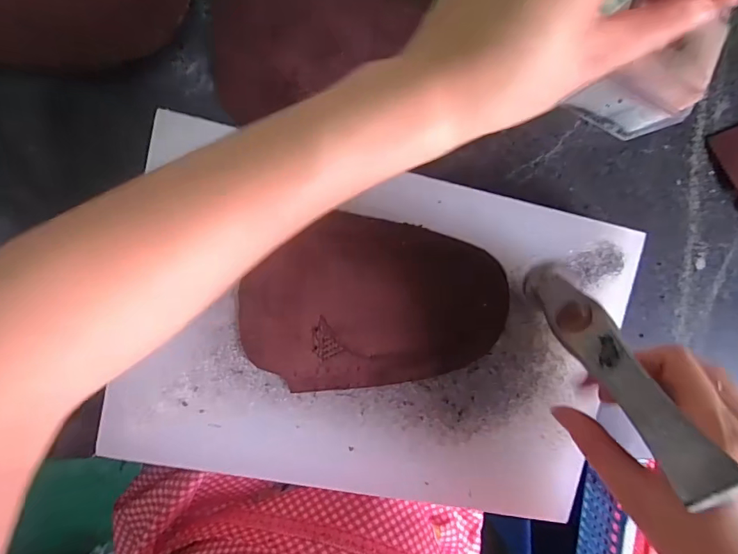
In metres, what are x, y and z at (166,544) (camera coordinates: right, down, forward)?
(-0.170, 0.225, 0.364)

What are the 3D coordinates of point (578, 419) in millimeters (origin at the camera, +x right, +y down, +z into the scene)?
(115, 79, 241)

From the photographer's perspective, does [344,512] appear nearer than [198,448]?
No

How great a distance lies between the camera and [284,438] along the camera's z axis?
0.265m

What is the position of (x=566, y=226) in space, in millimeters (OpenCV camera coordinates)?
(121, -30, 277)

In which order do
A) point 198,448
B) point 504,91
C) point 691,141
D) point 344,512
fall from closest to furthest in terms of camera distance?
point 504,91
point 198,448
point 691,141
point 344,512

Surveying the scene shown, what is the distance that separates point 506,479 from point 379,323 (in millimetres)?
135

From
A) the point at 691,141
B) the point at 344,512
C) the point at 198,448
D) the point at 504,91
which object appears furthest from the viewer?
the point at 344,512

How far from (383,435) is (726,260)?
279 mm

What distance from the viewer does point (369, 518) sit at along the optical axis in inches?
13.86

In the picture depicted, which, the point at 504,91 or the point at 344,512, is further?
the point at 344,512

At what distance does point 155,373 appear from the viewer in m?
0.255

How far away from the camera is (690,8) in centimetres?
18.7

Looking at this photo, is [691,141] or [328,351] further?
[691,141]

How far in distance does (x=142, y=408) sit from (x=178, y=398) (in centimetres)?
2.1

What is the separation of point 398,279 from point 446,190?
0.195ft

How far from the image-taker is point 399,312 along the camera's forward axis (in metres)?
0.266

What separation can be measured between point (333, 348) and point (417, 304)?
0.185 ft

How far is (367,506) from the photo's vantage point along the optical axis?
358 mm

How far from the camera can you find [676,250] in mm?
320

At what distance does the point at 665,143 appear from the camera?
0.315m

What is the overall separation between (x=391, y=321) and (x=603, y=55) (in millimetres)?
162

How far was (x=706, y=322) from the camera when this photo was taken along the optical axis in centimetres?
32.8
